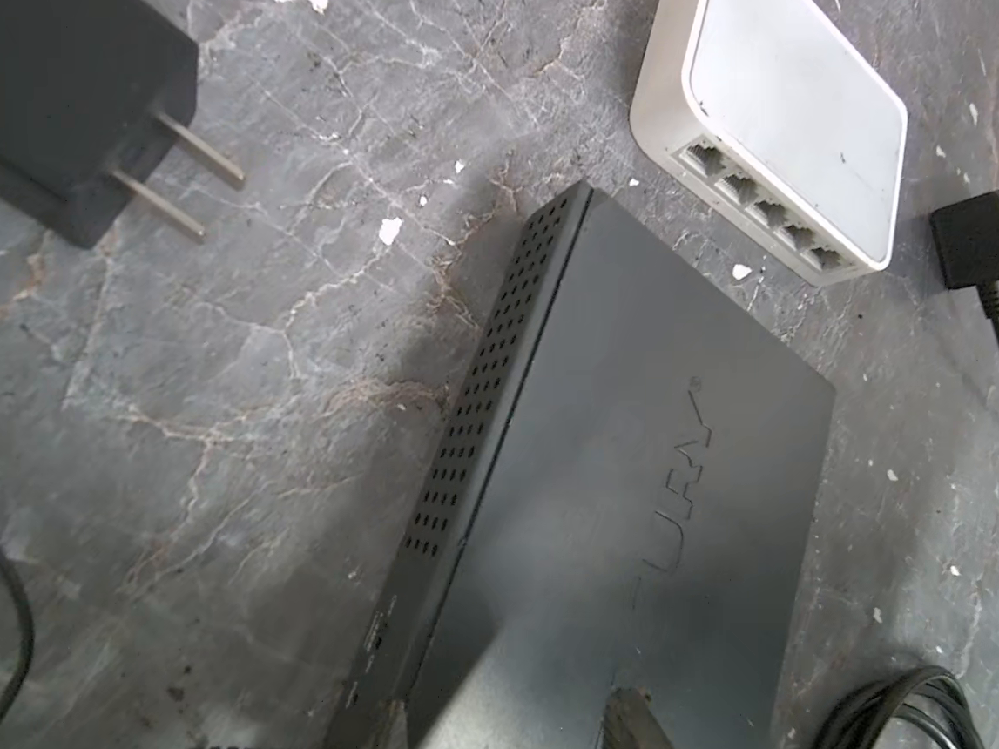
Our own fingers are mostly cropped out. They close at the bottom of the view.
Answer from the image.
offset to the black network switch at <621, 494>, gripper frame: right 28 mm; up 10 mm; forward 48 mm
